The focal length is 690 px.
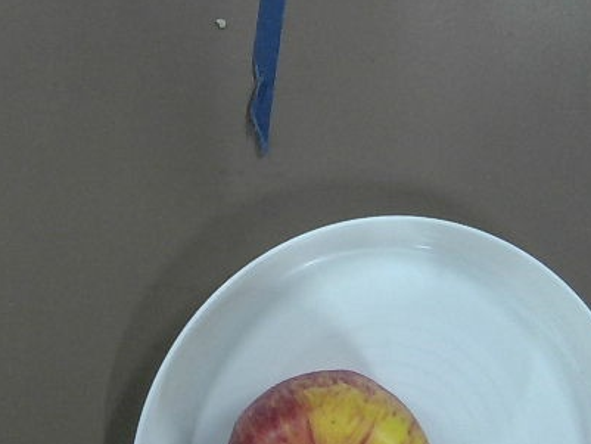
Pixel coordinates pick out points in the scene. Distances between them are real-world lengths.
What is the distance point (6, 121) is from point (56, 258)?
2.09 inches

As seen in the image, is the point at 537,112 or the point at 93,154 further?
the point at 537,112

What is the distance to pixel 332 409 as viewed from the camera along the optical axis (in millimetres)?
204

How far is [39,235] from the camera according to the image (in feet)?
0.812

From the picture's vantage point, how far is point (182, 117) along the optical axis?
253mm

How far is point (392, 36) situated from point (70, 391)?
0.179 meters

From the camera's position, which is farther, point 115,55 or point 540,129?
point 540,129

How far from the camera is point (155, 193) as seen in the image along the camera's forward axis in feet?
0.828

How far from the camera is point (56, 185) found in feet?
0.814

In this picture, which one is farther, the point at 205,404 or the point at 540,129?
the point at 540,129

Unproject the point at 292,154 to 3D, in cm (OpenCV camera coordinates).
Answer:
(-0.1, -2.6, 25.9)

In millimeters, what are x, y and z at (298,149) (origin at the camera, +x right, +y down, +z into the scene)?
(1, -27, 259)

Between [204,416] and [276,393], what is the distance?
4.5 cm

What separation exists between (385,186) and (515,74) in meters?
0.069

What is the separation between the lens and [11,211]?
246 mm

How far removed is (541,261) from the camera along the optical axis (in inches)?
10.71

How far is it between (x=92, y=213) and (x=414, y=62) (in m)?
0.135

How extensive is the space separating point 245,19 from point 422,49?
0.070m

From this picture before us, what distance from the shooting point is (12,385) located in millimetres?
247

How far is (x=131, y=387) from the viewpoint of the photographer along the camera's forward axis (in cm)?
25.2

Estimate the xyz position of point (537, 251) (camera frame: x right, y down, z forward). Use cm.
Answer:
(9.4, 1.1, 27.1)
